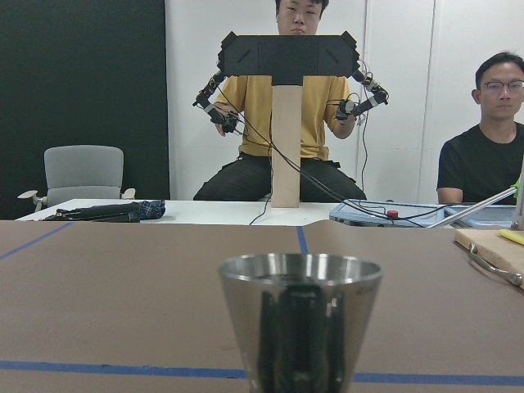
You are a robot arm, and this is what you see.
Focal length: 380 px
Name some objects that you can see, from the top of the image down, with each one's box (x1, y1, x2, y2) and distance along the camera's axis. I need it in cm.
gray office chair: [18, 145, 135, 211], 226.4 cm
blue plastic tray: [330, 199, 445, 227], 108.0 cm
blue plastic tray: [445, 205, 516, 228], 104.6 cm
wooden cutting board: [455, 228, 524, 275], 48.1 cm

